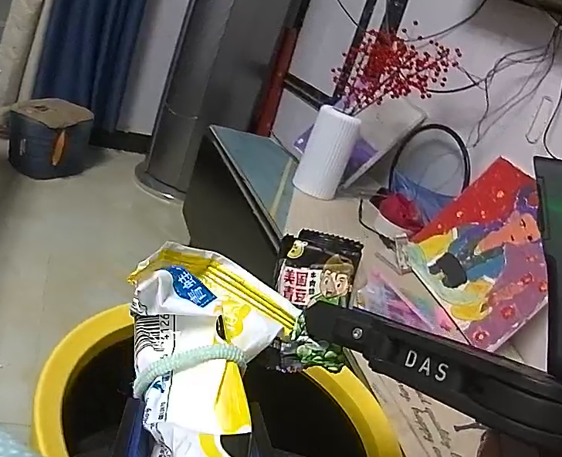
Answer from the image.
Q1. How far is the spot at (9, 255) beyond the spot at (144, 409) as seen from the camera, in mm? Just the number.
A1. 1063

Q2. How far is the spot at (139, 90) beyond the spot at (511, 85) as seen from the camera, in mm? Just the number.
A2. 1133

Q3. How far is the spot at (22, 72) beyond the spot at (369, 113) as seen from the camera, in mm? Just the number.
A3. 672

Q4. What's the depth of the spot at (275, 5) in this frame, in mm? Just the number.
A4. 1683

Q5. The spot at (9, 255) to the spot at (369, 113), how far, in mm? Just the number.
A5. 1009

